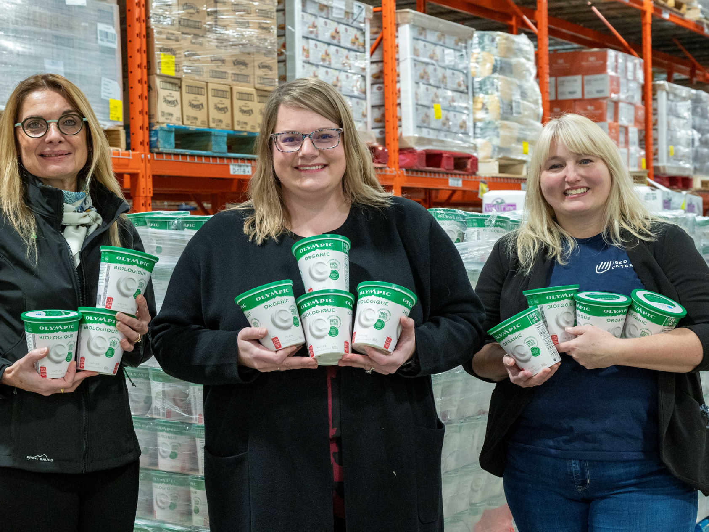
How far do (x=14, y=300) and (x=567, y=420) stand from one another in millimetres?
1458

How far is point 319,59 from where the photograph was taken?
18.3 ft

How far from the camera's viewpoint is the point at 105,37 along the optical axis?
14.2 feet

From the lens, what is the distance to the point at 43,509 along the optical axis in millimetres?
1958

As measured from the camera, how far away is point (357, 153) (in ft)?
6.64

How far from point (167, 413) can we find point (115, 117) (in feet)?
6.26

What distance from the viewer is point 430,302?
197 cm

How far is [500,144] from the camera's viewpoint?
6.96 meters

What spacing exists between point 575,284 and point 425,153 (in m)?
4.34

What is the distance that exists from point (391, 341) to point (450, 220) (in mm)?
1922

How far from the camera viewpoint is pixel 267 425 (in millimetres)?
1832

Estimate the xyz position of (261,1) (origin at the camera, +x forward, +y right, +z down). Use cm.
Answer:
(508, -60, -169)

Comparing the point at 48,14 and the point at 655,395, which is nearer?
the point at 655,395

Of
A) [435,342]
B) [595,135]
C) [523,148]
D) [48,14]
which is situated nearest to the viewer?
[435,342]

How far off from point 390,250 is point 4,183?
3.36 feet

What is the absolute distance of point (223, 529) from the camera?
1.90m

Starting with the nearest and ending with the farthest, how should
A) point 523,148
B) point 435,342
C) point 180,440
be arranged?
point 435,342 → point 180,440 → point 523,148

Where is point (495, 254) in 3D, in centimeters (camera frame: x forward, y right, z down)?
(240, 42, -3)

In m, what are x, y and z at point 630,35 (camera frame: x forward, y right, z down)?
(10.43, 3.58, -2.99)

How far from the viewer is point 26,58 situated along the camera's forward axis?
13.0 ft

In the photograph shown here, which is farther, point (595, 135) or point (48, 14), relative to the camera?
point (48, 14)

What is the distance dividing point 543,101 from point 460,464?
4.88 meters
